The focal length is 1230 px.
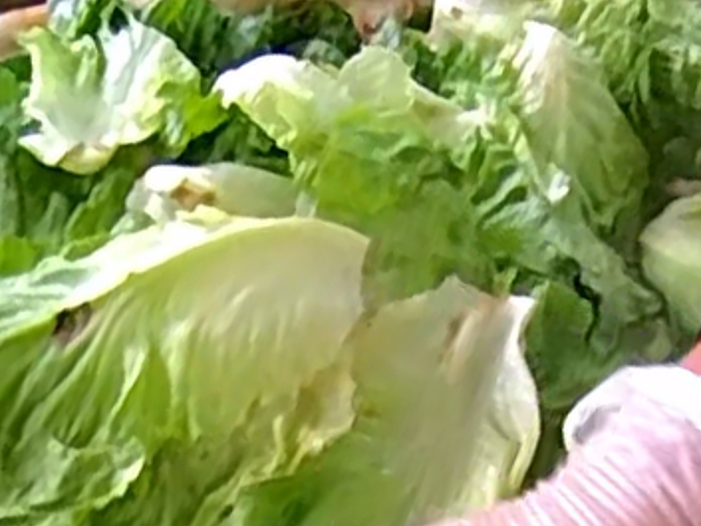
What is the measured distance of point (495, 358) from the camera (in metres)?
0.485

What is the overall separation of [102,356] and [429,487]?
0.430 ft

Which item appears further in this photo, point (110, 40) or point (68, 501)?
point (110, 40)

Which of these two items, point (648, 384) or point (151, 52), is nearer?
point (648, 384)

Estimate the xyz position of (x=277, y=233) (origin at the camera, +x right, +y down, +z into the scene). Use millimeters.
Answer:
(-27, -12, 474)

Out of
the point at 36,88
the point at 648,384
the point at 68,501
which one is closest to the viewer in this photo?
the point at 648,384

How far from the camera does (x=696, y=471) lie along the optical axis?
0.277m

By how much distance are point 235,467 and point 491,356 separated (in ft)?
0.342

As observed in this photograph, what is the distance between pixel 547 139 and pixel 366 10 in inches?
6.82

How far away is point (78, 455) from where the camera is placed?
470 mm

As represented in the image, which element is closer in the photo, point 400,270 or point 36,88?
point 400,270

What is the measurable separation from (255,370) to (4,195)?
18.3cm

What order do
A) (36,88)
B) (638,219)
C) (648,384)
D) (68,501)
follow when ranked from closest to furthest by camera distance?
1. (648,384)
2. (68,501)
3. (36,88)
4. (638,219)

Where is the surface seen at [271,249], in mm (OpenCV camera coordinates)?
(-29, -6, 475)

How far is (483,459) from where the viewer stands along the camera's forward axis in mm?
472

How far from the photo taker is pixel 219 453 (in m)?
0.473

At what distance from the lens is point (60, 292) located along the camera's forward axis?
1.625 ft

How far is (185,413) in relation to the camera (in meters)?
0.471

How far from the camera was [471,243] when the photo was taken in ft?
1.675

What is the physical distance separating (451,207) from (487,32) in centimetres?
20.0

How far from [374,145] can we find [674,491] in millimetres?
270

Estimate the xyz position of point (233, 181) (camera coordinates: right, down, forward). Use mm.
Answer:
(-50, -36, 542)

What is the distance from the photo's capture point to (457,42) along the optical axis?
67.8cm
